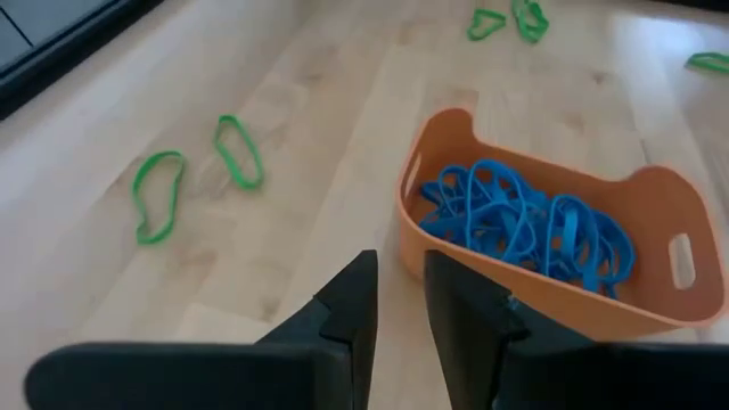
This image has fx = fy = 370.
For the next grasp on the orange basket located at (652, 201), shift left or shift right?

Right, that's it.

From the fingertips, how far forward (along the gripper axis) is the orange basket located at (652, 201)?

Looks like 107 mm.

